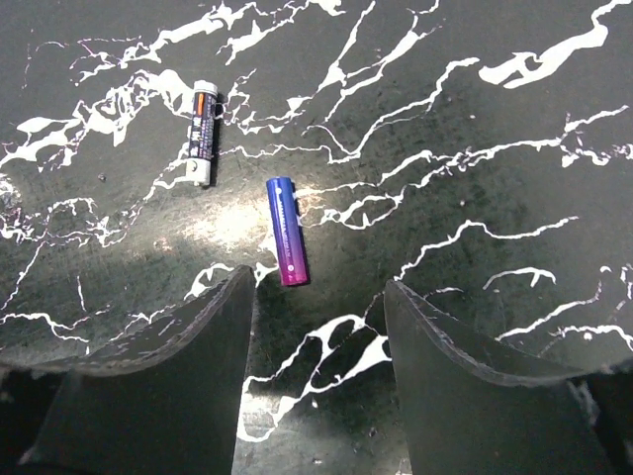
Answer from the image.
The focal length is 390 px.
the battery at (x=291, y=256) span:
4.3 centimetres
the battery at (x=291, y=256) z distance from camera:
15.4 centimetres
